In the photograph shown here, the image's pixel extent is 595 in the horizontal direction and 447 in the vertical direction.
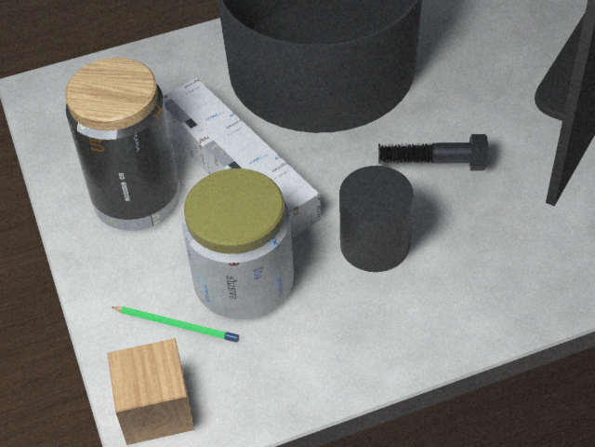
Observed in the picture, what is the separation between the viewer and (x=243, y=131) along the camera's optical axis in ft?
3.383

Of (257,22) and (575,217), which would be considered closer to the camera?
(575,217)

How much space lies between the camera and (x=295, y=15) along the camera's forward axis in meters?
1.185

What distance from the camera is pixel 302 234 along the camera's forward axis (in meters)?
1.000

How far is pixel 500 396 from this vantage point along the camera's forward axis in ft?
5.644

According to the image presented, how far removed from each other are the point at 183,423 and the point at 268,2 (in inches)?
19.77

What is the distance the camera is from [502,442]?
5.478ft

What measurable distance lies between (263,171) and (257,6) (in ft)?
0.812

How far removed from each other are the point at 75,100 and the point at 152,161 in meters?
0.085

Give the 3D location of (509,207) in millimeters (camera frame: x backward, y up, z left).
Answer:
(-1010, 15, -196)

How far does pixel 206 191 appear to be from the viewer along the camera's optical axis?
2.945ft

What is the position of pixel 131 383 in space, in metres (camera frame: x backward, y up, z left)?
(-0.845, -0.123, 0.128)

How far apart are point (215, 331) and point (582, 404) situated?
949 millimetres

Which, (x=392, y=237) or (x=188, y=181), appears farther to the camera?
(x=188, y=181)

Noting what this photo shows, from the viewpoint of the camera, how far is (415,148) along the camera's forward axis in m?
1.031

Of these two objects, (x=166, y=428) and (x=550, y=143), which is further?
(x=550, y=143)

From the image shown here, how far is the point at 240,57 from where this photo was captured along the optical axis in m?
1.050
